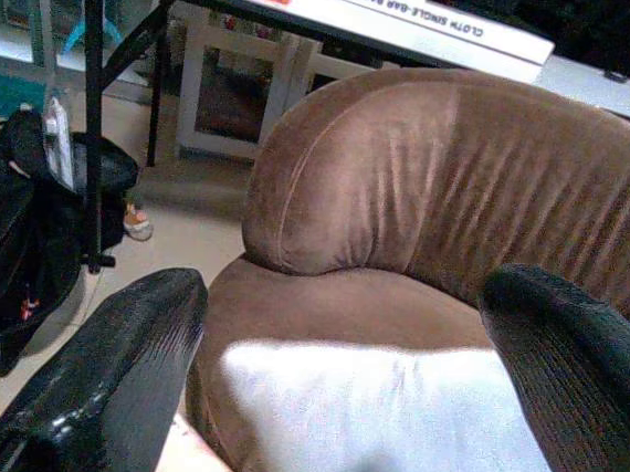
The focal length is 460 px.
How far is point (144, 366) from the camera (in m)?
0.07
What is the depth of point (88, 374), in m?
0.06
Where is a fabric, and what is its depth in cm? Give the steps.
Position in the image: (437, 178)
Endpoints: (450, 294), (492, 77)
Span in pixels = sqrt((492 - 450)^2 + (294 - 77)^2) = 221 px
Actual span: about 39.6 cm
Depth = focal length * actual span / span in pixels = 460 * 39.6 / 221 = 82.4 cm
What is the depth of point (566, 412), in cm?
7.5
